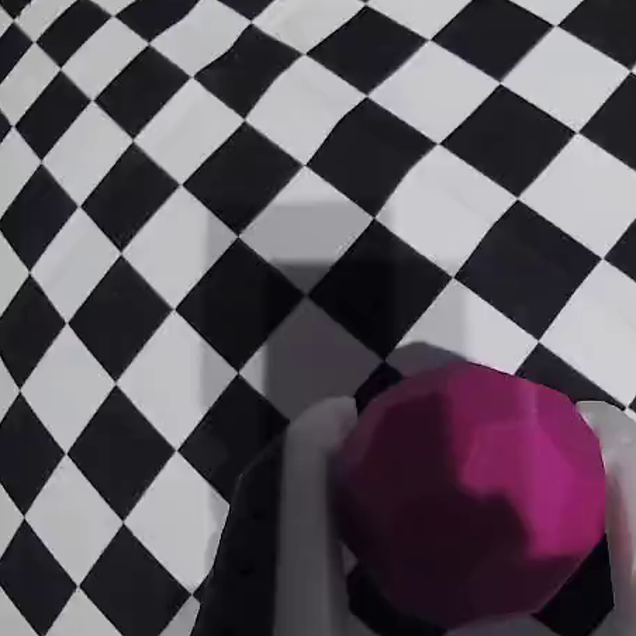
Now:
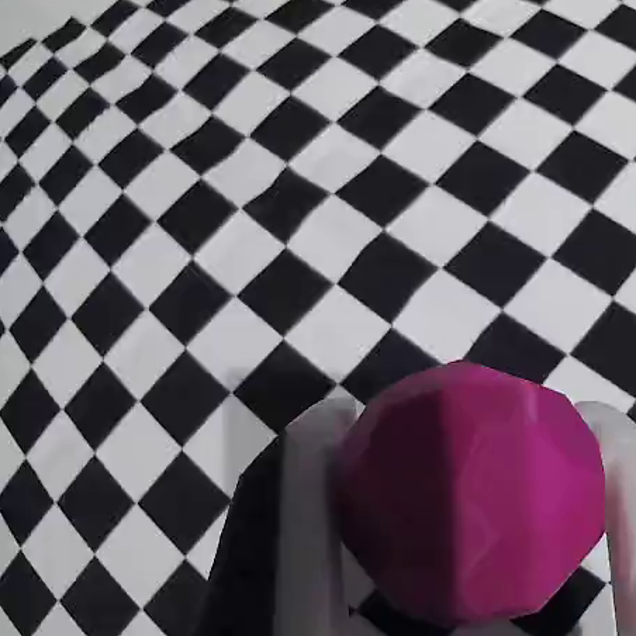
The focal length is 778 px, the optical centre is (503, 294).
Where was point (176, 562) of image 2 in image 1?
[115, 528]
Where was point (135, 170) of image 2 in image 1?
[76, 44]
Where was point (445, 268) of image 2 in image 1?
[443, 144]
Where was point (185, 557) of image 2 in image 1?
[123, 522]
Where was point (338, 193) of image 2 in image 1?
[310, 53]
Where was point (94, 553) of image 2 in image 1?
[24, 516]
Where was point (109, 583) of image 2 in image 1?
[42, 554]
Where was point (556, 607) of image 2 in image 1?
[584, 593]
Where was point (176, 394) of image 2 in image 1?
[110, 312]
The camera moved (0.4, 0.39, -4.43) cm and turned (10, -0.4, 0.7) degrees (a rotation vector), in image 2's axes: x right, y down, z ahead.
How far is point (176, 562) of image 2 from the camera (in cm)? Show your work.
In image 1: (115, 528)
Lens distortion: too large to triangulate
Depth by eye ≈ 16.5 cm
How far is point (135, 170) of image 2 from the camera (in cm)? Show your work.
In image 1: (76, 44)
Lens distortion: too large to triangulate
Depth by eye ≈ 22.3 cm
